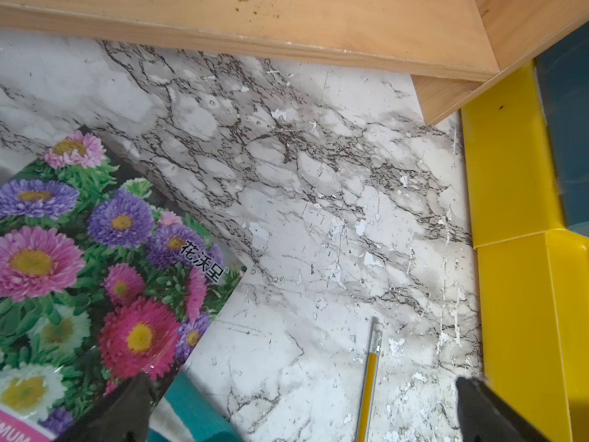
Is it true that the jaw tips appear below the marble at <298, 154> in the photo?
Yep.
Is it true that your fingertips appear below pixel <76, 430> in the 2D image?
Nope.
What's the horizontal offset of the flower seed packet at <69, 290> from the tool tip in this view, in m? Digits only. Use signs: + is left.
0.103
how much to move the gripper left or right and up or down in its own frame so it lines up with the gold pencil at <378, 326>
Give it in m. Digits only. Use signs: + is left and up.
[-0.054, -0.081]
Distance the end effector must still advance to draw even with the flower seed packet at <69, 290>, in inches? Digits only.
2.0
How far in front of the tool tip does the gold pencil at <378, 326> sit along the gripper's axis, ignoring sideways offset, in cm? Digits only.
10.5
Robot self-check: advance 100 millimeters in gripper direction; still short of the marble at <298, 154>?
Yep.
